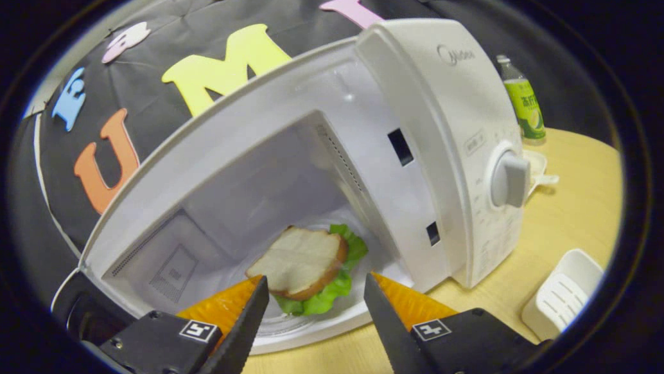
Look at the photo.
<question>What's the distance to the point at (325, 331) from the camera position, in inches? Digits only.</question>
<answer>6.6</answer>
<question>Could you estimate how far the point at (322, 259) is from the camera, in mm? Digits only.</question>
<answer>209</answer>
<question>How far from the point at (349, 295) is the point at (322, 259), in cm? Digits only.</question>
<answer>5.4</answer>
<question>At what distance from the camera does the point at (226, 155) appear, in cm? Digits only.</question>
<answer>9.8</answer>
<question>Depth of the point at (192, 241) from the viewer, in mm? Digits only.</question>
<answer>300</answer>
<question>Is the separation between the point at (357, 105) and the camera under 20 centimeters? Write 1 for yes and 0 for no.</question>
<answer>1</answer>
